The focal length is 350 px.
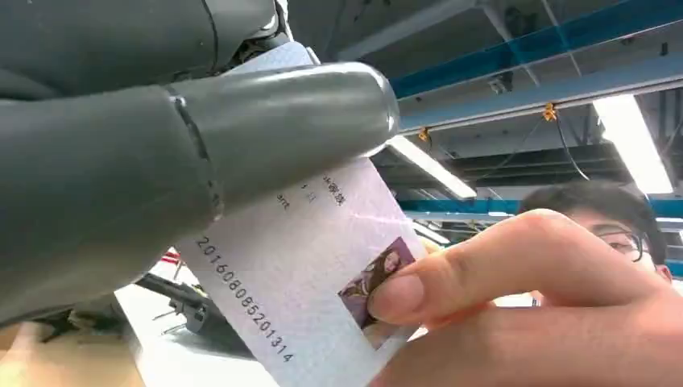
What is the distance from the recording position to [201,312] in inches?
17.06

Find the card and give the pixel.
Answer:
[299, 275]

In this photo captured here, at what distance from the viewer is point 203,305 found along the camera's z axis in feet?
1.433
